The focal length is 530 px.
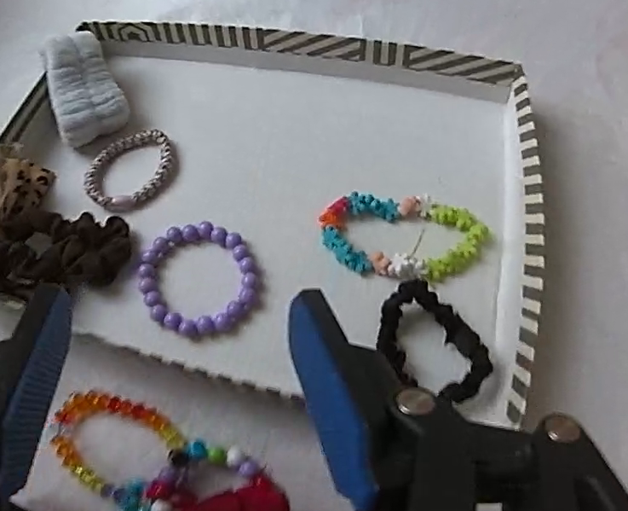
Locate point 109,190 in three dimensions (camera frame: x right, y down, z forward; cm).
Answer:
(-12.9, -4.0, 31.2)

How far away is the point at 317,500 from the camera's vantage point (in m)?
0.232

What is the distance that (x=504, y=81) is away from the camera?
0.323m

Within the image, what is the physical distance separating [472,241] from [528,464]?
214mm

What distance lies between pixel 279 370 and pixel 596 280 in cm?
19.1

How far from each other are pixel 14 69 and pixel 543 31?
442mm

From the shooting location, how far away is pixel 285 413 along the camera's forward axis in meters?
0.251

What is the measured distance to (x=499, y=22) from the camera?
0.359 m

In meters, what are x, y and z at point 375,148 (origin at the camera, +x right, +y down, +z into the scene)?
(0.040, -0.065, 0.322)

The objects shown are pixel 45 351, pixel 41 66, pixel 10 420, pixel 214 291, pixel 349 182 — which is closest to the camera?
pixel 10 420

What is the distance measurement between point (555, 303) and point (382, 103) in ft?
0.562

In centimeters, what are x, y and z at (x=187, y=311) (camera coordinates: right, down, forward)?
(-6.7, 3.1, 27.4)

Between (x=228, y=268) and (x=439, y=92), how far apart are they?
188 mm

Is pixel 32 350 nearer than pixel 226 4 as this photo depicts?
Yes

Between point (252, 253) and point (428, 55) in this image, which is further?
point (428, 55)

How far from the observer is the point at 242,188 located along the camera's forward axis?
1.017 feet

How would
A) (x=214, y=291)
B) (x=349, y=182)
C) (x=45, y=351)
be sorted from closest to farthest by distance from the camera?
1. (x=45, y=351)
2. (x=214, y=291)
3. (x=349, y=182)

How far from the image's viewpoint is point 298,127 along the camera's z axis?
33.1 centimetres

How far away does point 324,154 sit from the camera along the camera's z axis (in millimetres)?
321

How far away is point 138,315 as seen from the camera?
0.897 feet

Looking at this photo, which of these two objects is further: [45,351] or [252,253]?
[252,253]

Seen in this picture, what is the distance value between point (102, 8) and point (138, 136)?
0.174m

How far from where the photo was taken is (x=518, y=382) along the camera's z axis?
22.8cm
